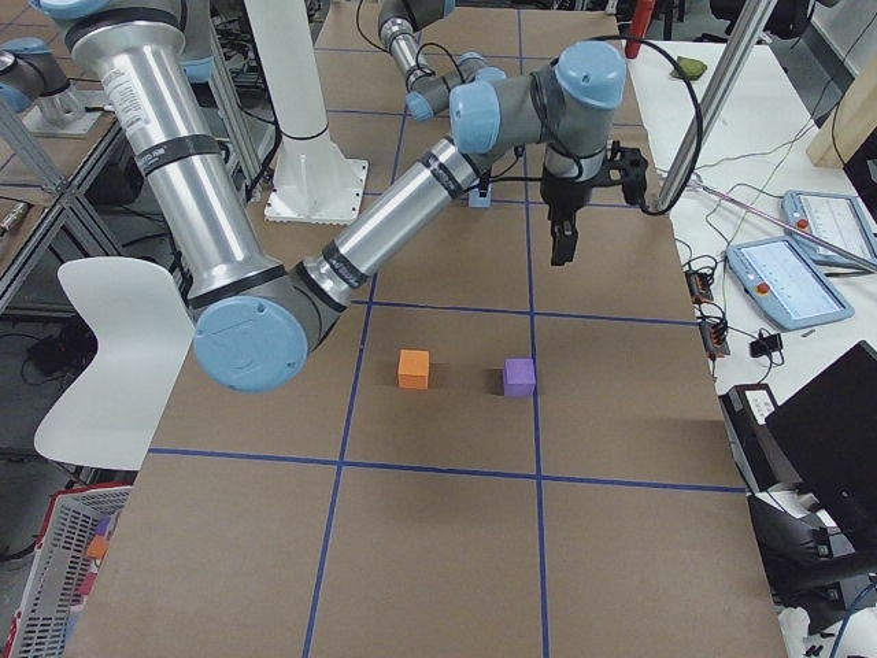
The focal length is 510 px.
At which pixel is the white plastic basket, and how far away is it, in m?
(77, 525), 1.660 m
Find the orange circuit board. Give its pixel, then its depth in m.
(714, 333), 1.276 m
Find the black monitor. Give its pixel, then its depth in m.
(828, 431), 0.865 m
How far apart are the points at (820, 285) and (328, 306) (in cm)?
137.6
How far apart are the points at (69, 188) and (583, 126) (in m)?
1.632
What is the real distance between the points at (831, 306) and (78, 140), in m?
2.290
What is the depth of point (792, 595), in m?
0.956
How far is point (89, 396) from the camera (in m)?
1.526
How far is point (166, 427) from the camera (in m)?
1.059
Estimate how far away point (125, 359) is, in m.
1.623
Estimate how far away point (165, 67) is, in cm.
54.1
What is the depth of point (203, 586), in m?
0.892
